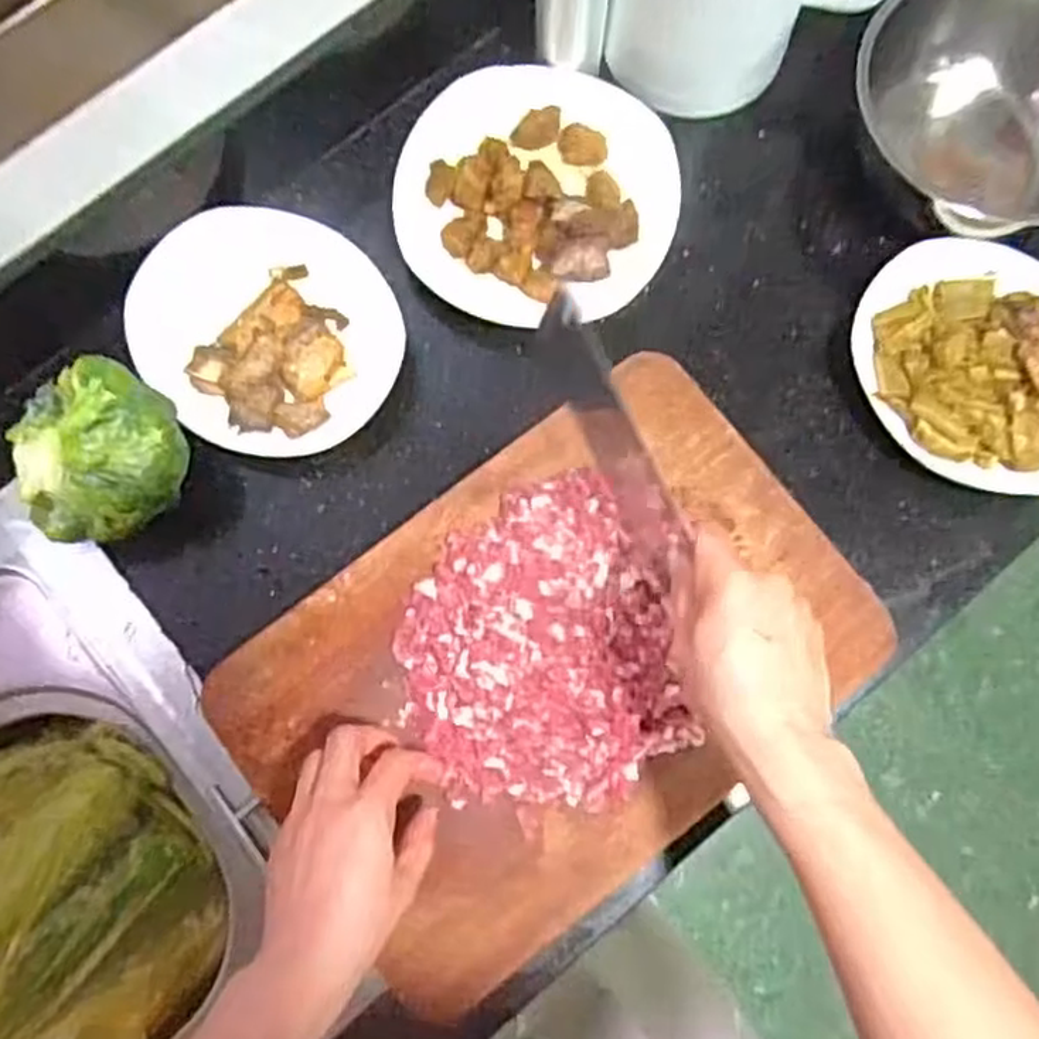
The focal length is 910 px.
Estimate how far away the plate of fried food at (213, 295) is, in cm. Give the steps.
Edges: (124, 334), (406, 334)
Actual span ≈ 19.7 cm
Span in pixels = 406 - 124 = 282 px
Depth = focal length · actual span / span in pixels = 910 · 19.7 / 282 = 63.6 cm
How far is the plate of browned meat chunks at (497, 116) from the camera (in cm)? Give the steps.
Edges: (392, 197), (681, 197)
Actual span ≈ 21.0 cm
Span in pixels = 681 - 392 = 289 px
Depth = focal length · actual span / span in pixels = 910 · 21.0 / 289 = 66.1 cm
